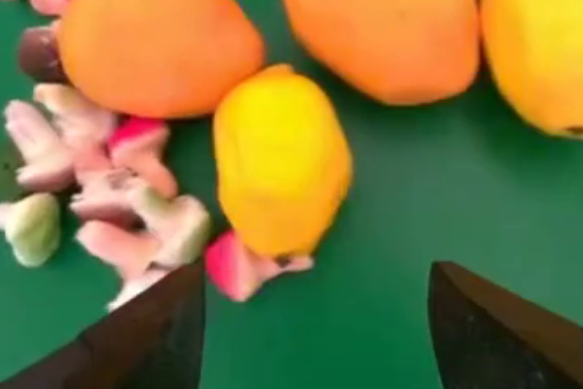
Input: What depth does the camera see the small yellow lemon at?
Output: From where the picture was taken, the small yellow lemon is about 19.4 cm away.
Input: How long does the small yellow lemon measure from end to end?
Output: Measured along its longest side, the small yellow lemon is about 7.0 cm.
Input: Please work out how wide the small yellow lemon is.
Output: A gripper closing on the small yellow lemon needs an opening of about 4.9 cm.
